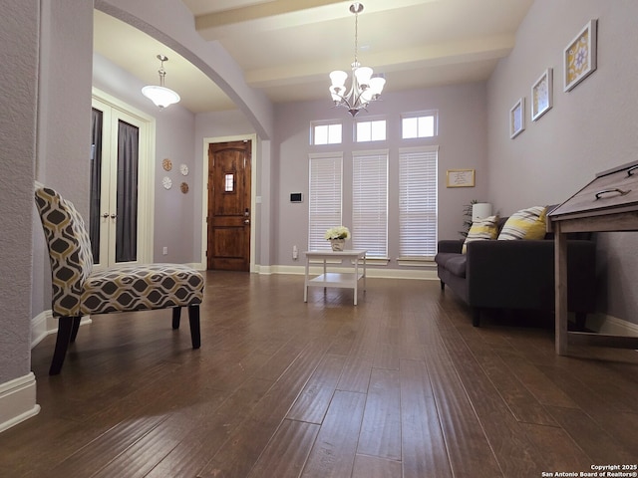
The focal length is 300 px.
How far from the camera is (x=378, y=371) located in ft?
4.66

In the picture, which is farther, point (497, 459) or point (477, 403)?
point (477, 403)

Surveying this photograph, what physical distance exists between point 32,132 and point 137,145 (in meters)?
4.35

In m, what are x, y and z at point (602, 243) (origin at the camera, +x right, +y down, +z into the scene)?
(1.95, 0.03, 2.07)

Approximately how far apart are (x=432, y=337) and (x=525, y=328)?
2.55 ft

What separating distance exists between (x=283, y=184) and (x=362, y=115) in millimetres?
1829

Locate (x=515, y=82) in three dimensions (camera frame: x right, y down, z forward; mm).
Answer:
(2327, -1856, 3564)

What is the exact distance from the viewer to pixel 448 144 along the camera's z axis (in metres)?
4.80

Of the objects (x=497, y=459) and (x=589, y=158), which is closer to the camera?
(x=497, y=459)

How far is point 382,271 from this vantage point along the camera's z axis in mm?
5008

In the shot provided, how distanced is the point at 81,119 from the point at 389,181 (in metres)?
4.03

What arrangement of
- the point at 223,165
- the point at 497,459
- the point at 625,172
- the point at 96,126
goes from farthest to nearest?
1. the point at 223,165
2. the point at 96,126
3. the point at 625,172
4. the point at 497,459

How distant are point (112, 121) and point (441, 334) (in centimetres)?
503

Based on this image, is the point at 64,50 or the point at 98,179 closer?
the point at 64,50

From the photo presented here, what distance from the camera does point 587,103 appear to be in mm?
2158

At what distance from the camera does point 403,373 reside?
4.60 ft

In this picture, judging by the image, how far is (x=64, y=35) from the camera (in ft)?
6.84

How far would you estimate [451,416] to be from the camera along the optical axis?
3.45ft

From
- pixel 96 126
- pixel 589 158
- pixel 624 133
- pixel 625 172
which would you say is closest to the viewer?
pixel 625 172

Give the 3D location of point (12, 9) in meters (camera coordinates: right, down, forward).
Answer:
(-1.03, -0.77, 1.01)

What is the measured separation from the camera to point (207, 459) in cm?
83

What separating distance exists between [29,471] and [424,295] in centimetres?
332

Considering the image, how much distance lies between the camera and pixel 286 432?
0.96 m
